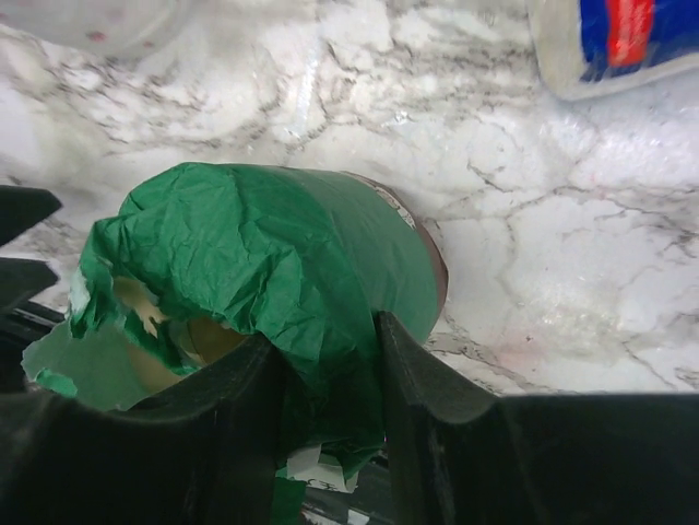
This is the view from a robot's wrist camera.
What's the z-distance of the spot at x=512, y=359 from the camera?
Approximately 26.9cm.
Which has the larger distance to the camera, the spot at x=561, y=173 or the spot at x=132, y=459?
The spot at x=561, y=173.
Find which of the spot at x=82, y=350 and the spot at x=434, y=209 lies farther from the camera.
The spot at x=434, y=209.
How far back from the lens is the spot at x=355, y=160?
Approximately 26.8cm.
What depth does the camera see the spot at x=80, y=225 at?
Approximately 33.8cm.
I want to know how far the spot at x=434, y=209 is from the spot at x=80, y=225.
Approximately 27.7cm.
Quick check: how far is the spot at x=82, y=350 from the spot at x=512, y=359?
Approximately 23.2cm.
